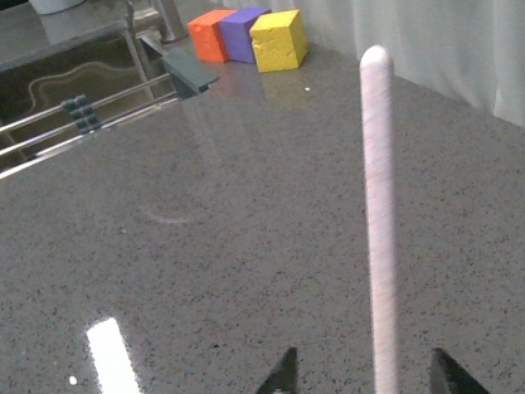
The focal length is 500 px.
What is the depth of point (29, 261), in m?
0.484
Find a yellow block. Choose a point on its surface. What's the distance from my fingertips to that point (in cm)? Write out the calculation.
Where the fingertips would meet: pixel (353, 361), depth ≈ 10.0 cm
Yellow block: pixel (278, 34), depth ≈ 69.3 cm
Forward = object depth - fingertip depth = 69.3 - 10.0 = 59.3 cm
Right of the fingertips ≈ -5.7 cm
Down from the fingertips ≈ -32.0 cm
Distance = sqrt(forward^2 + right^2 + down^2) = sqrt(59.3^2 + (-5.7)^2 + (-32.0)^2) = 67.6 cm
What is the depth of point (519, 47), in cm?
45.2
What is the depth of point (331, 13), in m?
0.703
